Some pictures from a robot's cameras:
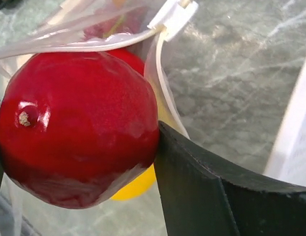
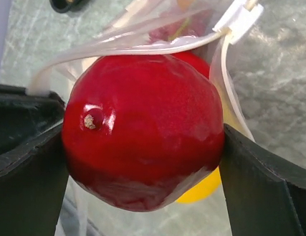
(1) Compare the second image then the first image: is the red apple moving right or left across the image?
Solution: Left
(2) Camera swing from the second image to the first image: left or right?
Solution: Right
